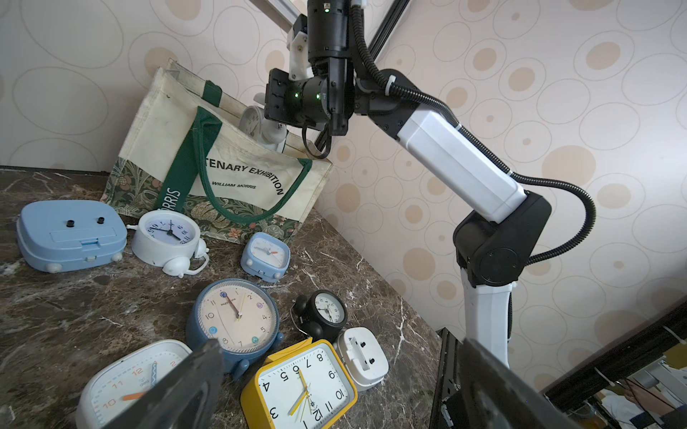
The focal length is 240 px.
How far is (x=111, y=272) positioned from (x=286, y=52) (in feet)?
1.863

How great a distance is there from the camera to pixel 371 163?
2.832 ft

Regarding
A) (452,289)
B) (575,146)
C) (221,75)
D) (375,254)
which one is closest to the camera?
(221,75)

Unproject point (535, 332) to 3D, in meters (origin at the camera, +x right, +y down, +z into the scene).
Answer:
(0.544, 0.308, 0.666)

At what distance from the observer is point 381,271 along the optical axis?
86.4cm

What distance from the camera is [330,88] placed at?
0.287m

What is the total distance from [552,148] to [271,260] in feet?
2.465

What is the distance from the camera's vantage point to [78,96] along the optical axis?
0.393 metres

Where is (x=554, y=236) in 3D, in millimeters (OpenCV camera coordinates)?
(570, 54, 638)

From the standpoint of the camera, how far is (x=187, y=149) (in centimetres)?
36.2

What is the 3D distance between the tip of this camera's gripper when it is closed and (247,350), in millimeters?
280

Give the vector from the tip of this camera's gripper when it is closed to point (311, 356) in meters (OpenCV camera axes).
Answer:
(-0.045, 0.158, 0.280)

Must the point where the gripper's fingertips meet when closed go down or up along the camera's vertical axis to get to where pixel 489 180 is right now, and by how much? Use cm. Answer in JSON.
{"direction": "up", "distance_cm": 9.1}

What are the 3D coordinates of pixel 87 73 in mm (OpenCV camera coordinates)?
(-406, -212, 384)

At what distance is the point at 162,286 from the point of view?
35.4cm

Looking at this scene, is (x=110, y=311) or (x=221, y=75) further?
(x=221, y=75)

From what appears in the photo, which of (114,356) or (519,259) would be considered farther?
(519,259)

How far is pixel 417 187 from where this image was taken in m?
0.795

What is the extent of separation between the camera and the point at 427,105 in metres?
0.284

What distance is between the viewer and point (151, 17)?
397mm

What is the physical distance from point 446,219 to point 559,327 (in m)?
0.388

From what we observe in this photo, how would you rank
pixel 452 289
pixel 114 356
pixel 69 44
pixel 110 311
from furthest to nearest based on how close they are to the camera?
pixel 452 289 → pixel 69 44 → pixel 110 311 → pixel 114 356

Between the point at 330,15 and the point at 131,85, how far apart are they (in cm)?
40.3

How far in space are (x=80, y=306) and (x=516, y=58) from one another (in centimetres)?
100.1

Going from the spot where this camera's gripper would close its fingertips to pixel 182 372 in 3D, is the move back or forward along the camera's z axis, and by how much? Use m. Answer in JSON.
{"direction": "back", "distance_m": 0.022}

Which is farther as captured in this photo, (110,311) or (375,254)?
(375,254)

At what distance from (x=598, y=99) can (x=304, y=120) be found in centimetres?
72.8
